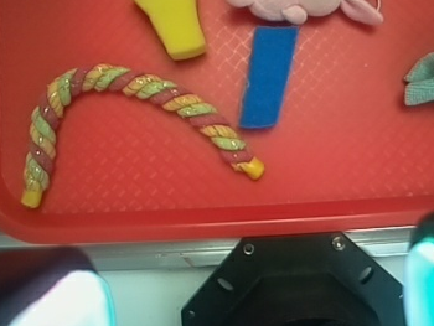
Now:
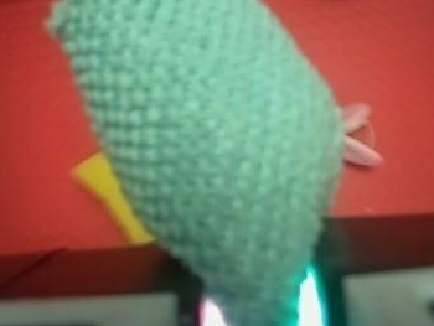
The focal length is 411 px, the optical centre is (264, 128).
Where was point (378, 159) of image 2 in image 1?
[381, 19]
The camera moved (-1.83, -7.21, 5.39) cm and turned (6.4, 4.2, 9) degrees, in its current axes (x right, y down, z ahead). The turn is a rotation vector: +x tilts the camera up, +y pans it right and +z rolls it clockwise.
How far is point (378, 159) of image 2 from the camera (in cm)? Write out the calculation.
Match in image 1: (381, 19)
Lens distortion: small
Corrected for the turn = (381, 19) rotated by (-6.4, -4.2, -9) degrees = (333, 54)
Parallax in y = 54 − 159 = -105 px
Pixels from centre = 54 − 128 = -74 px
Depth = (focal length × move down − pixels from centre × move ahead) / parallax = (411 × (-7.21) − (-74) × 5.39) / (-105) = (-2963.31 − (-398.86)) / (-105) = -2564.45 / (-105) = 24.4 cm
